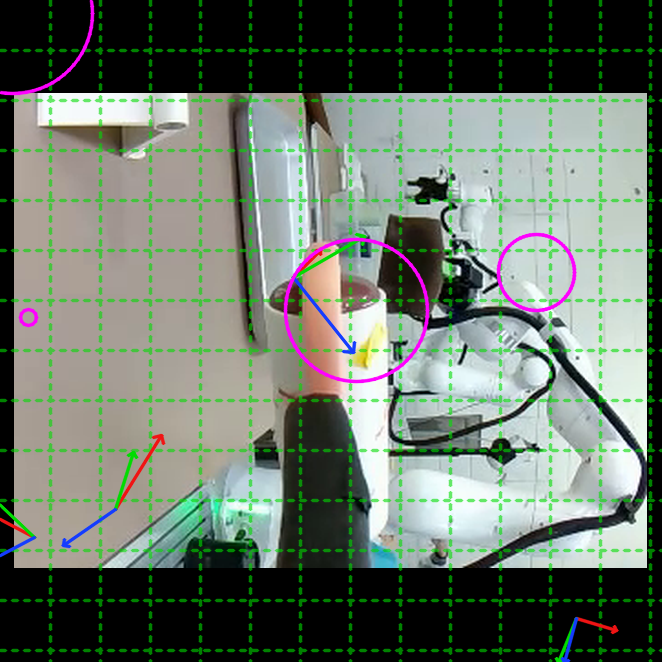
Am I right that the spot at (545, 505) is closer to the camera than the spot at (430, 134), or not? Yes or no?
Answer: yes
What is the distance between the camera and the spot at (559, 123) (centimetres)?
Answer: 359.3cm
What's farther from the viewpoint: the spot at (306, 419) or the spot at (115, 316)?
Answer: the spot at (115, 316)
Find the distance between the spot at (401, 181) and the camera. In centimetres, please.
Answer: 386.4cm
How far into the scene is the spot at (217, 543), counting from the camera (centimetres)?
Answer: 98.6cm
